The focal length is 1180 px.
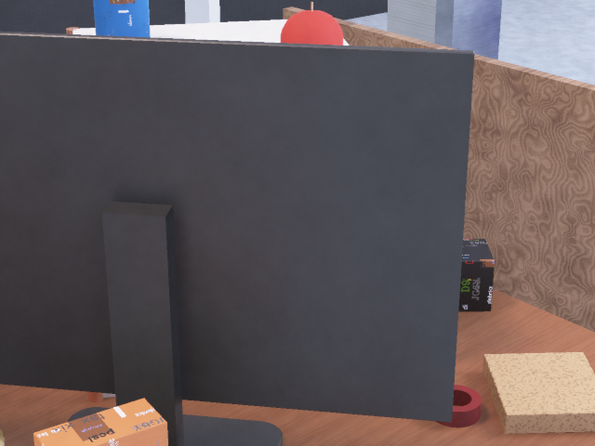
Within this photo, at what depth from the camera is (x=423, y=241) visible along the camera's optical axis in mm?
986

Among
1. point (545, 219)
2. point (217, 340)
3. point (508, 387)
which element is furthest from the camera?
point (545, 219)

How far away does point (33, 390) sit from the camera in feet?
4.133

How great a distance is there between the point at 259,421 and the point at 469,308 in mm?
352

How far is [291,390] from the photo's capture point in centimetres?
106.5

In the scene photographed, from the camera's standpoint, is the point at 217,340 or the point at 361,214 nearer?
the point at 361,214

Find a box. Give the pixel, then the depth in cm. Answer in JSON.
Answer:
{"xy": [542, 391], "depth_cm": 121.3}

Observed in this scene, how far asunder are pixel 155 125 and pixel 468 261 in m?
0.537

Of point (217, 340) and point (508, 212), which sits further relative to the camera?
point (508, 212)

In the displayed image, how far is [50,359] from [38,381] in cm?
2.9

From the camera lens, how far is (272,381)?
1064 millimetres

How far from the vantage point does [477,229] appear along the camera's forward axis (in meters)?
1.788

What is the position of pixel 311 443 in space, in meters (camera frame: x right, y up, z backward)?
(0.014, -0.219, -1.169)

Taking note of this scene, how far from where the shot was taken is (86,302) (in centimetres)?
106.1

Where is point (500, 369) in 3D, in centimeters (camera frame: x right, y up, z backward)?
(21.6, -15.6, -125.4)

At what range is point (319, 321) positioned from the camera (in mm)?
1032

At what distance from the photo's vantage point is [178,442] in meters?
1.080

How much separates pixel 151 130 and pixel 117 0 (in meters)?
0.367
